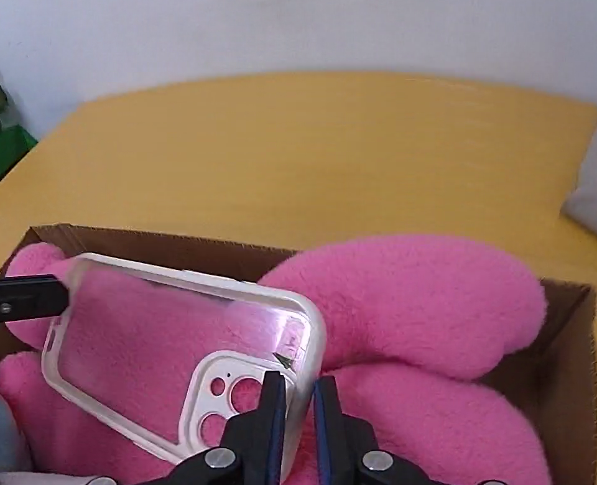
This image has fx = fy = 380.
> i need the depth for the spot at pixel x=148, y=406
148 millimetres
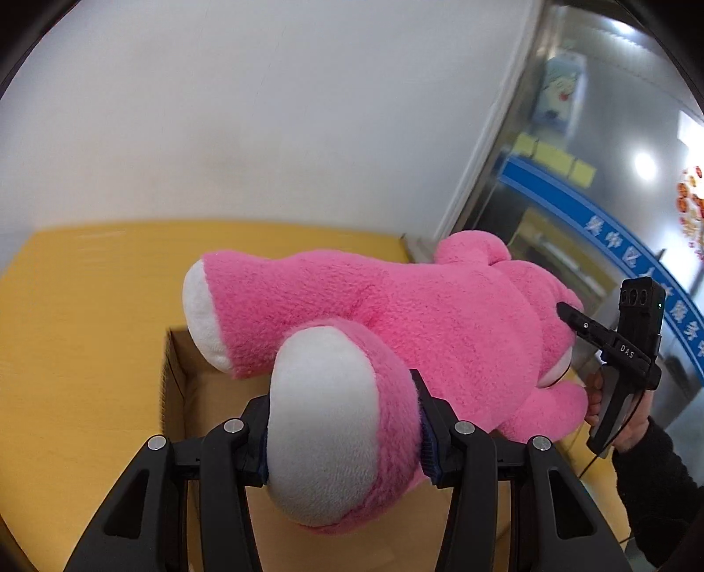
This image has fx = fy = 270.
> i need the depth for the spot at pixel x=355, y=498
68 millimetres
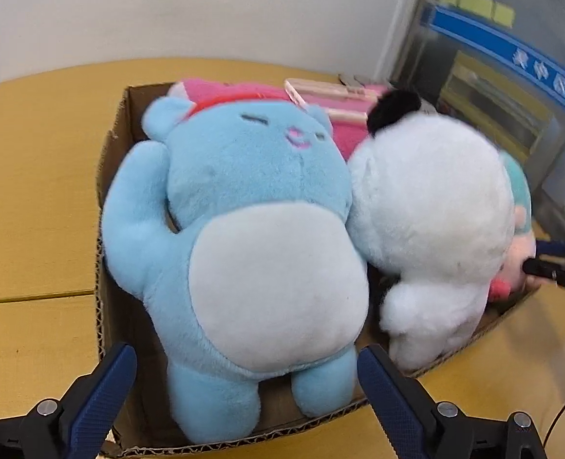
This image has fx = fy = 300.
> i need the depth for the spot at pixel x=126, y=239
116 millimetres
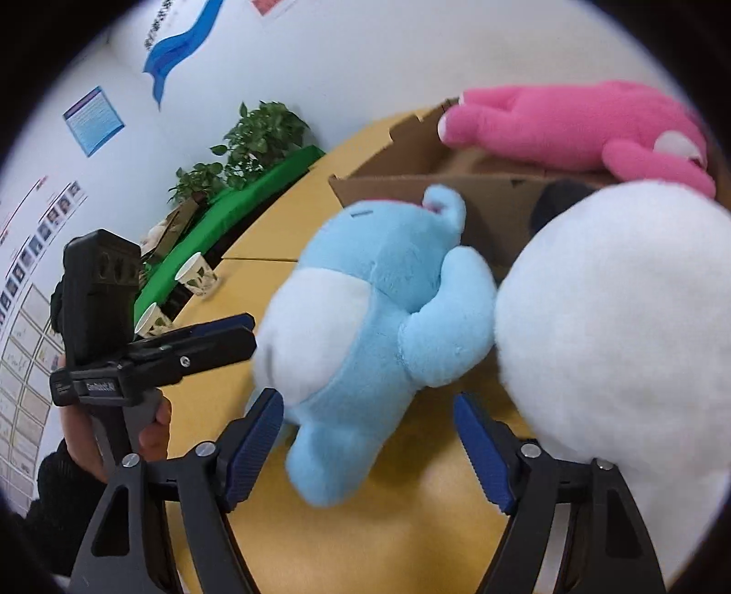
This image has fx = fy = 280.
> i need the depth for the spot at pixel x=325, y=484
120 millimetres
